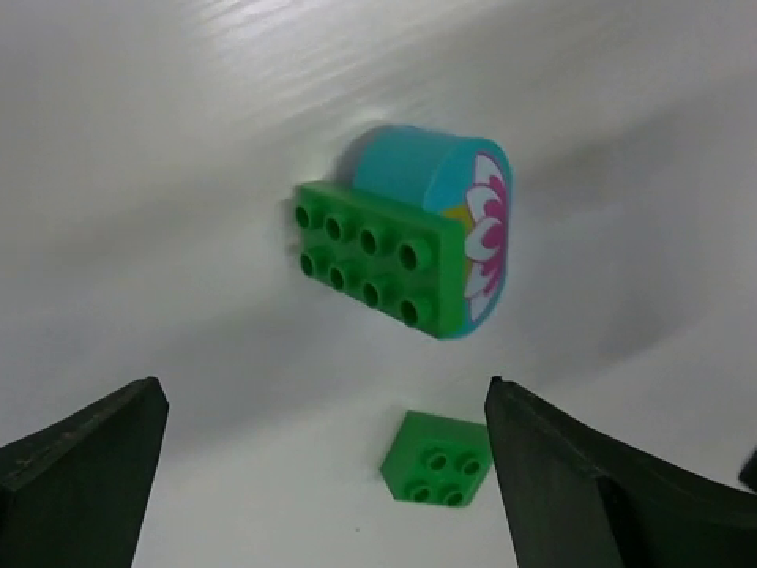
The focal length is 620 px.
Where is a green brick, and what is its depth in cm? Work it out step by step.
Position in the image: (393, 256)
Edge pixels: (366, 303), (397, 202)
Apparent size = √((397 − 366)² + (303 − 202)²) = 106 px
True size ≈ 3.2 cm
Depth = focal length × true size ÷ apparent size = 620 × 3.2 ÷ 106 = 18.7 cm
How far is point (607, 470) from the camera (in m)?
0.088
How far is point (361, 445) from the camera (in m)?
0.255
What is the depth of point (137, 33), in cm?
17.0
